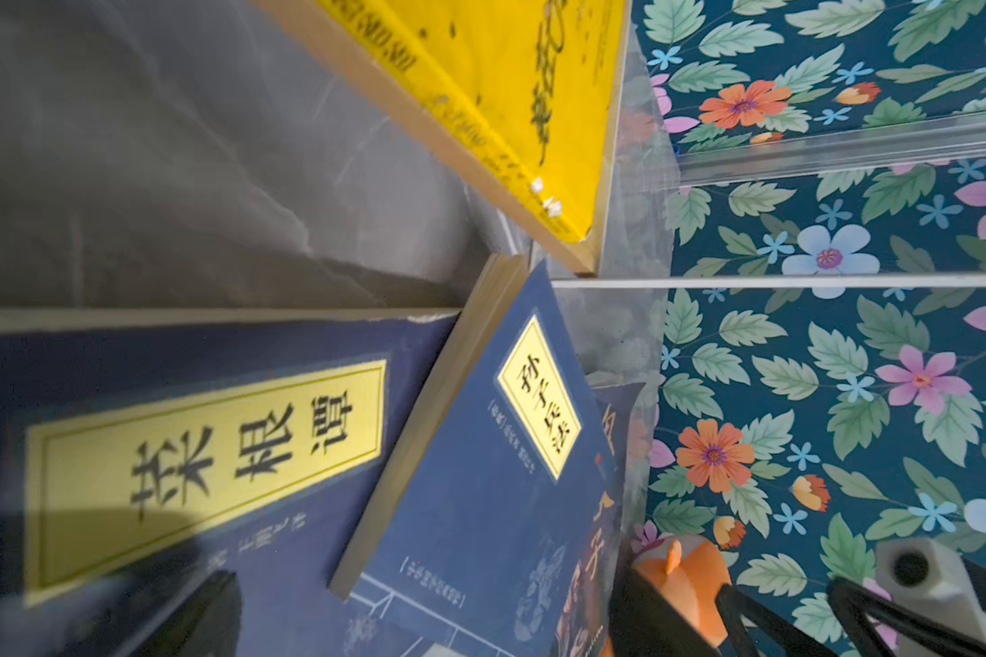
Prompt: Towing the yellow book seen at 484,13 and the dark book seen at 475,524 away from the lens together, is the dark book seen at 475,524 the trailing one?
Response: no

Prompt: If the two objects were actually the same size, which would look bigger in the image, the dark book seen at 475,524 or the yellow book seen at 484,13?
Response: the yellow book

Prompt: Treating the image as a 2D array with row 0 at the bottom, is the yellow book seen at 484,13 in a lower-numbered row than the dark book seen at 475,524?
Response: no

Prompt: Sweeping a ruler's edge top-to-bottom across the picture, which object does it meet first, the dark book seen at 475,524 or the yellow book seen at 484,13?
Response: the yellow book

